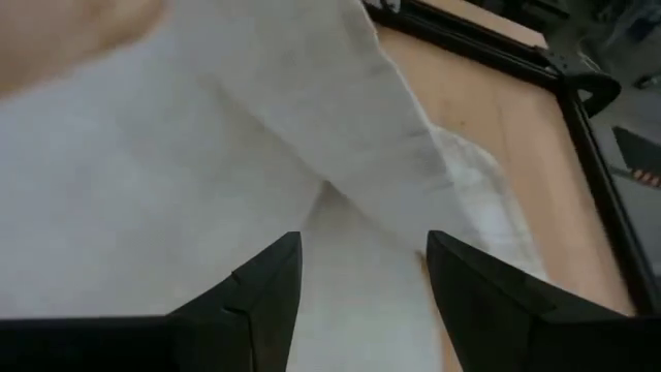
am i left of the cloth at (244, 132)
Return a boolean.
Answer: False
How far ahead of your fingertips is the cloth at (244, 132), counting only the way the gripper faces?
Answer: Roughly 7.7 inches ahead of the tips.
